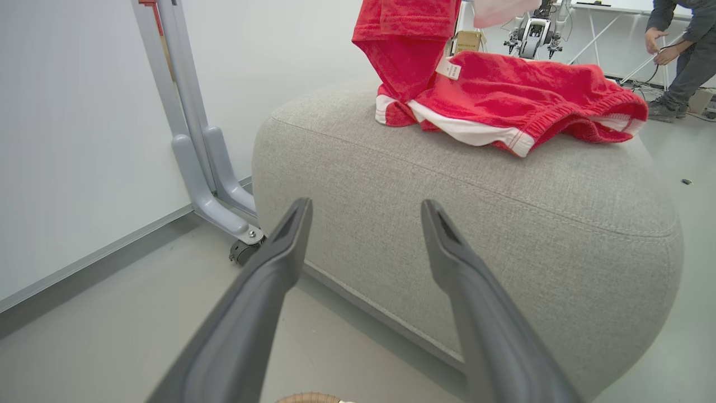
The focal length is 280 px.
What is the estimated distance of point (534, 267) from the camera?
0.240m

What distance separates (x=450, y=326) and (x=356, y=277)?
0.131m

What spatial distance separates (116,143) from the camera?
0.461 meters

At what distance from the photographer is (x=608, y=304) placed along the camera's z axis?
0.222 metres

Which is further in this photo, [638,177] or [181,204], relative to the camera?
[181,204]

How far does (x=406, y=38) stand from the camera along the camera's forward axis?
0.283 meters

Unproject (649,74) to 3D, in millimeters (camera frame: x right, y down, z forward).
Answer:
(2586, -1057, 2281)

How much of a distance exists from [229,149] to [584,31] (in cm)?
320.2

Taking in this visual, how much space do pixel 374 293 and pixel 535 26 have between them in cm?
250.8

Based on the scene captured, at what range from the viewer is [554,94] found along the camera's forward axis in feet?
0.910

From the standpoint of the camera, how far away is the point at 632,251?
21.6 centimetres

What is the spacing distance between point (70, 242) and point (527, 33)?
2706 mm

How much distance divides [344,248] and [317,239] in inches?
1.98

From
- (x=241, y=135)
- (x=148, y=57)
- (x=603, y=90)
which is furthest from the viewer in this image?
(x=241, y=135)

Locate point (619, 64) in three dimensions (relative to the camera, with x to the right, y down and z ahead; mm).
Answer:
(2367, -1168, 2357)

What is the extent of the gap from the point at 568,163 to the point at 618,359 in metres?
0.188

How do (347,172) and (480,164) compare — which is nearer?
(480,164)

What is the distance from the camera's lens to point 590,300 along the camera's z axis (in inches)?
8.88

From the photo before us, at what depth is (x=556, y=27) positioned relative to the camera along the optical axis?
202.1 centimetres

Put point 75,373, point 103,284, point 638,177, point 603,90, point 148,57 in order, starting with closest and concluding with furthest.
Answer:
1. point 638,177
2. point 603,90
3. point 75,373
4. point 148,57
5. point 103,284

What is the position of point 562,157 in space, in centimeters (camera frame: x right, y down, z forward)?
(20.6, -3.6, 27.2)

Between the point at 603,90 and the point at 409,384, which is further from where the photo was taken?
the point at 409,384

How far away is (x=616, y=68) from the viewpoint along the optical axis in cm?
238.1
